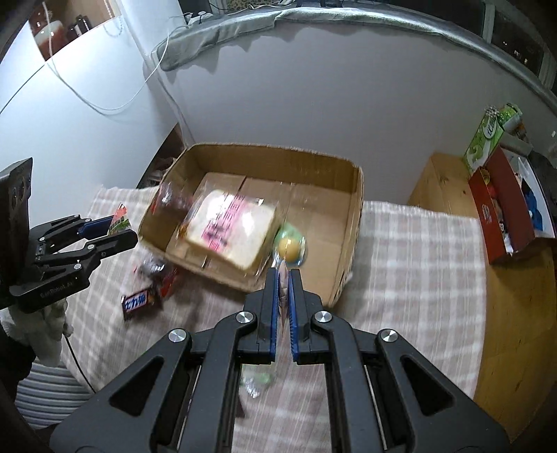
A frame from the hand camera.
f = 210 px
The yellow-green sweet at column 290, row 248 is how far from the camera? roughly 24 cm
How far does the spot at pixel column 268, row 315 lie from the point of view of this shot? roughly 8 cm
The chocolate bar at column 140, row 301 — depth? roughly 24 cm
How far away from the viewer does the checked table at column 417, row 251 sit? roughly 23 cm
How far from the camera would you say the spot at pixel column 282, row 244 is? roughly 24 cm
For the spot at pixel column 253, row 354 and the spot at pixel column 177, row 320, which is farther from the camera? the spot at pixel column 177, row 320
